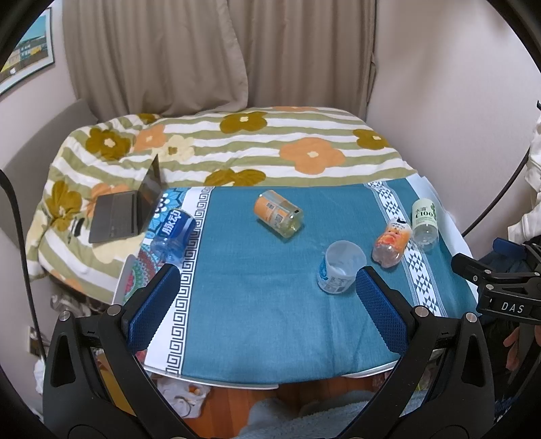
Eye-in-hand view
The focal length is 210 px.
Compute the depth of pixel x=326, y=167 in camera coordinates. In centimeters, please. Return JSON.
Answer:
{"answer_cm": 82.5}
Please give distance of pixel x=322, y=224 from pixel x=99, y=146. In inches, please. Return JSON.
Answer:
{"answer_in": 46.6}
